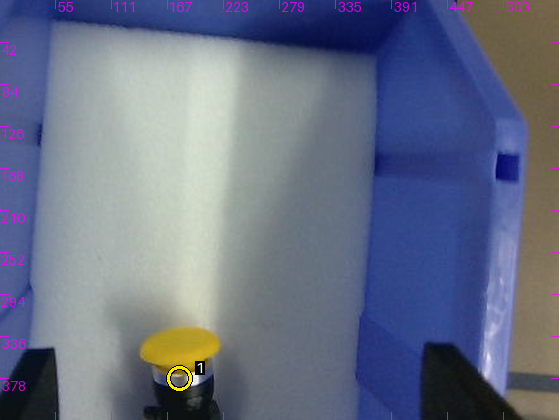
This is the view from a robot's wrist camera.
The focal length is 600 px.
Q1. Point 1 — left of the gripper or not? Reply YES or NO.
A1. YES.

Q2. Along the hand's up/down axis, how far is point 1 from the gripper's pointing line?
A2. 6.1 centimeters down.

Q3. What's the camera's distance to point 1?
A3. 27.3 centimeters.

